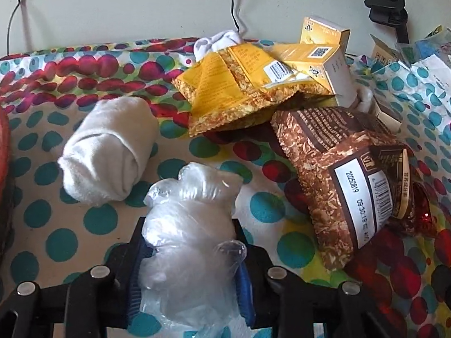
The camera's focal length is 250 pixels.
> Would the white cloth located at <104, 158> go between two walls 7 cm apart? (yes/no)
yes
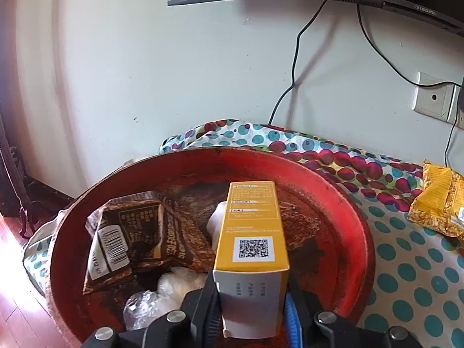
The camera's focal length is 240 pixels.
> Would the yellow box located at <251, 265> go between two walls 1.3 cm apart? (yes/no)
no
